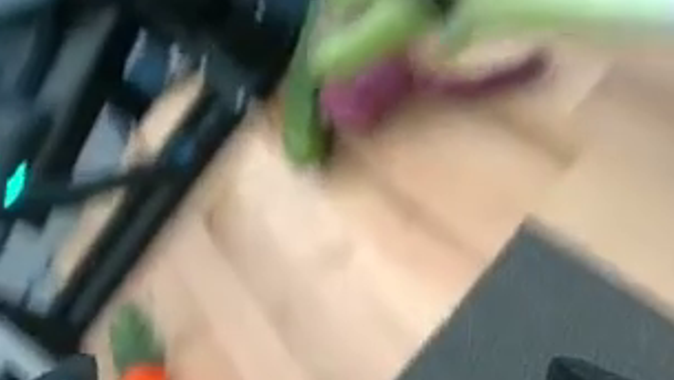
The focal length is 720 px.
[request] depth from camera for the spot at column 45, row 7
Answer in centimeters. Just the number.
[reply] 98.9
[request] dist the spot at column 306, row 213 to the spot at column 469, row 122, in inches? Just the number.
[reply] 5.8
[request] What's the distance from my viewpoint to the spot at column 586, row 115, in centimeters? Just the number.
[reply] 44.3
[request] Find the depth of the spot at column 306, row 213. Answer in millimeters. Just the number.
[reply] 573
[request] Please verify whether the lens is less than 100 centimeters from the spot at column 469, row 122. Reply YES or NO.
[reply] YES
